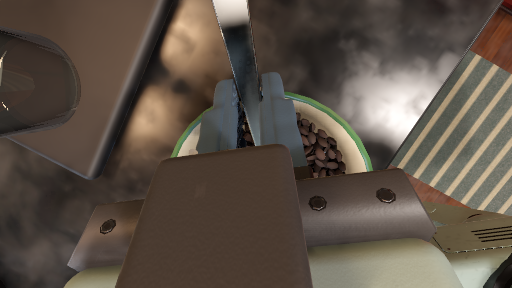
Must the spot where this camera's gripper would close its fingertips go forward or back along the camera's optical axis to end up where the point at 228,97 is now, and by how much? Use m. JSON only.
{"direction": "back", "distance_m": 0.023}

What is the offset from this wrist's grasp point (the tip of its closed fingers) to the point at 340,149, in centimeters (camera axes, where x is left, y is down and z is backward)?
(-6.6, 3.3, -3.6)

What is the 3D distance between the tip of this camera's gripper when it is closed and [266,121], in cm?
4.7

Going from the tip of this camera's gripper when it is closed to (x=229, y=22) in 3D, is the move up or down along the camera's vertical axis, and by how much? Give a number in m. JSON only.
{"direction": "up", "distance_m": 0.028}

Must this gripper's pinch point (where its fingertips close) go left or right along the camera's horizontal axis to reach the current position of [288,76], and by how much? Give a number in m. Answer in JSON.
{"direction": "right", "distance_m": 0.030}

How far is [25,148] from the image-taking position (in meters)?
0.248

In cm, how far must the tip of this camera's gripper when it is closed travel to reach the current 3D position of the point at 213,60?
8.4

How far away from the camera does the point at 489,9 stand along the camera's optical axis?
7.76 inches

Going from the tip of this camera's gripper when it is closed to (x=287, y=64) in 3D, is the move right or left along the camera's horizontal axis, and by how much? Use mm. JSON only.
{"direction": "right", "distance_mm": 29}

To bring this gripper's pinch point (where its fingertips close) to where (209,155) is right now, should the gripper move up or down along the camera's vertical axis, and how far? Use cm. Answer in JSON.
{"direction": "down", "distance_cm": 3.2}

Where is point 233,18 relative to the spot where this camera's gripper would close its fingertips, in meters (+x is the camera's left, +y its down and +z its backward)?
(0.008, -0.030, 0.036)

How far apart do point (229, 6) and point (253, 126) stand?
0.072 meters

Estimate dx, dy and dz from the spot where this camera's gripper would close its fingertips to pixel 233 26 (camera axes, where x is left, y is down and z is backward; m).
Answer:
(0.008, -0.027, 0.034)

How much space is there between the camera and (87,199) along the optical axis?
10.04 inches

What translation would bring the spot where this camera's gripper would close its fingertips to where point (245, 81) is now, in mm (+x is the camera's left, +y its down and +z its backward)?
(3, -6, 13)

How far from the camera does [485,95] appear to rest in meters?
1.059

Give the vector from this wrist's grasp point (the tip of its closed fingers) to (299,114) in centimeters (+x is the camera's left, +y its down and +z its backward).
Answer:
(-3.5, 0.8, -3.1)

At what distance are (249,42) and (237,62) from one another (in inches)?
0.49

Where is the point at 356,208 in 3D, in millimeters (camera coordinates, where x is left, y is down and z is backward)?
(-26, 17, -66)
